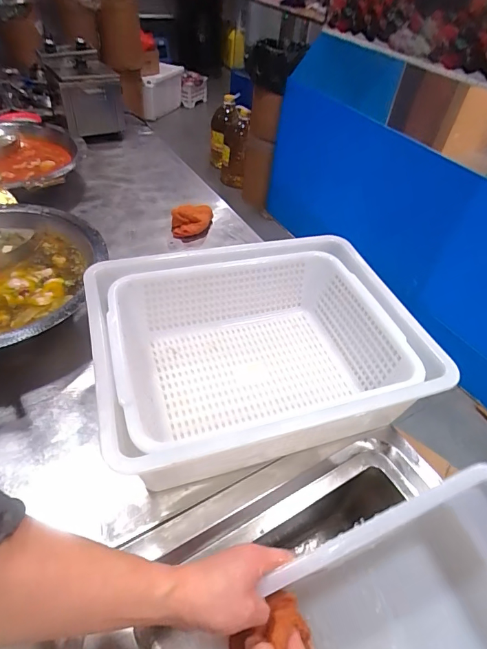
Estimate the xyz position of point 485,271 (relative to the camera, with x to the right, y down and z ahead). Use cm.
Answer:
(108.0, -23.5, 177.9)

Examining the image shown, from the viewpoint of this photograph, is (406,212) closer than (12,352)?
No

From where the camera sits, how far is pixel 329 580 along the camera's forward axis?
486 mm

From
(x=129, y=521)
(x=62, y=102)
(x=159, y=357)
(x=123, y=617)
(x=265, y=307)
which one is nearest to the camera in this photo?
(x=123, y=617)

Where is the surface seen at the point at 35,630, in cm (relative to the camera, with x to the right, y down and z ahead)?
(-15.7, 23.1, 30.3)

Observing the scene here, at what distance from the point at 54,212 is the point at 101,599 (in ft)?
2.716

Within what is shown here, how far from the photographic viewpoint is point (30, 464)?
0.588m

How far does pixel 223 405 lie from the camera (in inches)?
26.77

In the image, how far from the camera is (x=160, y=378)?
696 mm

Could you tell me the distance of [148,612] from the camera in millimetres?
343

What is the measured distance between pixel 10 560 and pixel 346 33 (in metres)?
2.221

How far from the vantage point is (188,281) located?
2.383ft

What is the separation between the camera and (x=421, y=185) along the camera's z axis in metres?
1.829

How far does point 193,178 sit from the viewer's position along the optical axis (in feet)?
3.948

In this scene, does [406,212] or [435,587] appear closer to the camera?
[435,587]

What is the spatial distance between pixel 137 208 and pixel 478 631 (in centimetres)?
109.8

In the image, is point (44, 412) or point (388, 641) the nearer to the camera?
point (388, 641)

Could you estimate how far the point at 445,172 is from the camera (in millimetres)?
1723

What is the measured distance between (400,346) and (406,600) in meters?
0.342

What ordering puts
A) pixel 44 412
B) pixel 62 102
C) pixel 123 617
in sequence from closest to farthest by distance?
pixel 123 617 → pixel 44 412 → pixel 62 102

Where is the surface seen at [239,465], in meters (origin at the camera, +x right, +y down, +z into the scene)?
(-0.007, 0.212, 0.602)

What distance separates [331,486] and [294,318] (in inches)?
13.59

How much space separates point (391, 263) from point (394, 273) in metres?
0.059
